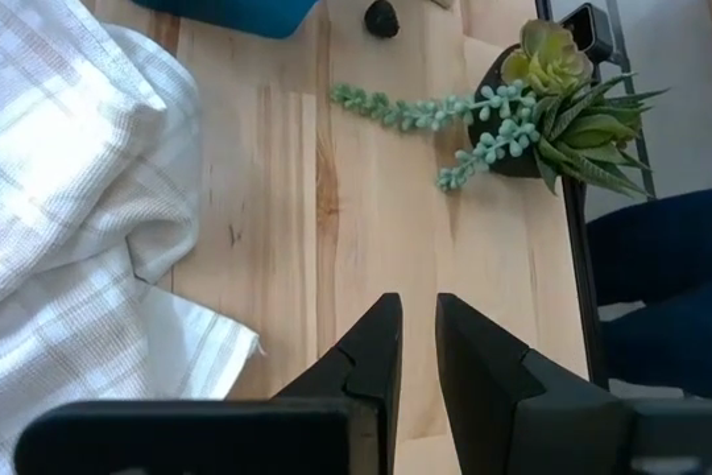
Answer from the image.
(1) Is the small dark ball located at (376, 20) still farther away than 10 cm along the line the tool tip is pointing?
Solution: yep
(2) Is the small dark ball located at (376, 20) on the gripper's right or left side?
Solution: left
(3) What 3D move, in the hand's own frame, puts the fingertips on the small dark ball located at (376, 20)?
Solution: left: 1.9 cm / up: 10.2 cm / forward: 25.8 cm
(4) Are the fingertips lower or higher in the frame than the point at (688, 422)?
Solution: higher
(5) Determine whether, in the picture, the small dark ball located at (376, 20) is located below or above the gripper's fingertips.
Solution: above
